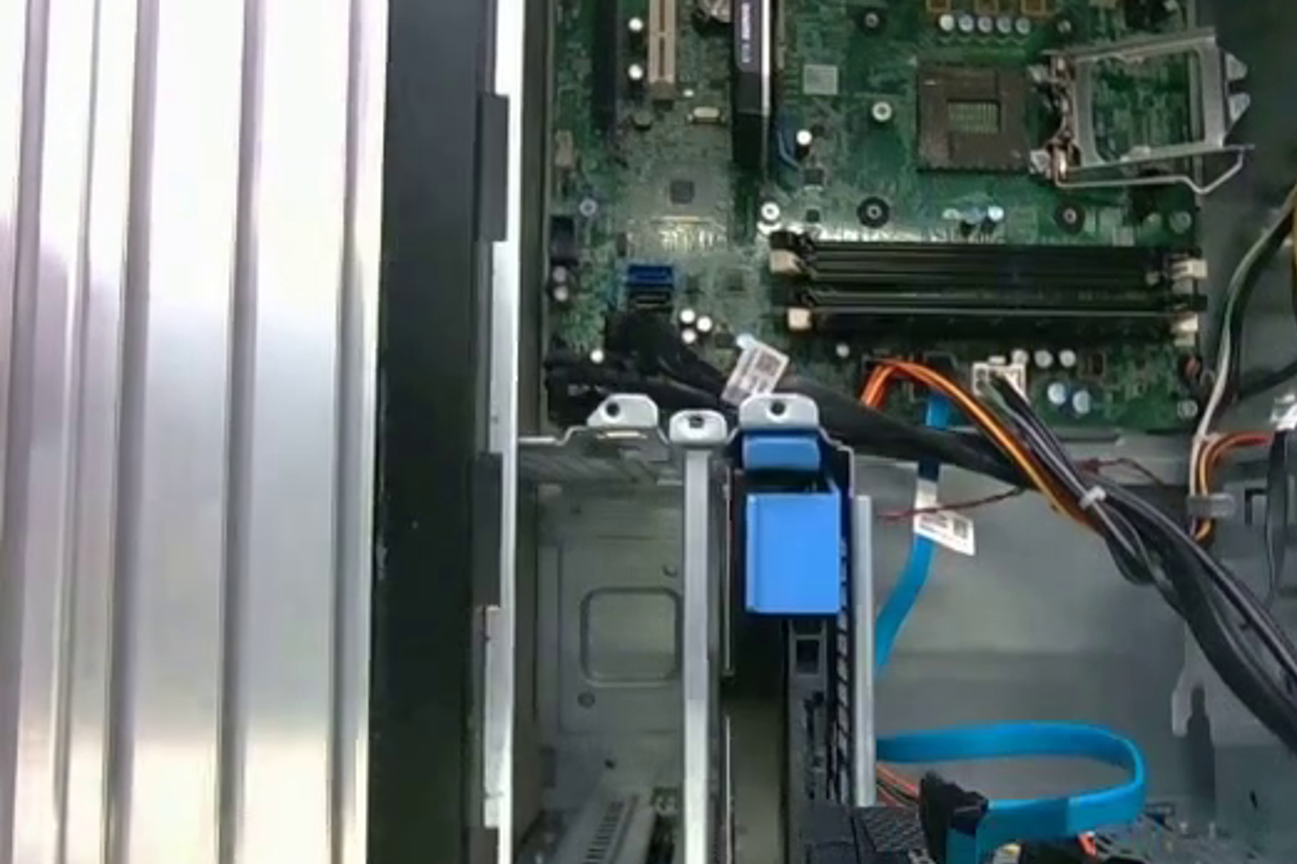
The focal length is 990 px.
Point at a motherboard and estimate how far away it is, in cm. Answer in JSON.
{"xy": [882, 105], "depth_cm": 36.8}
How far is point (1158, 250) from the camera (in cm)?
36.6
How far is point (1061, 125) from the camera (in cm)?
37.0
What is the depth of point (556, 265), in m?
0.351
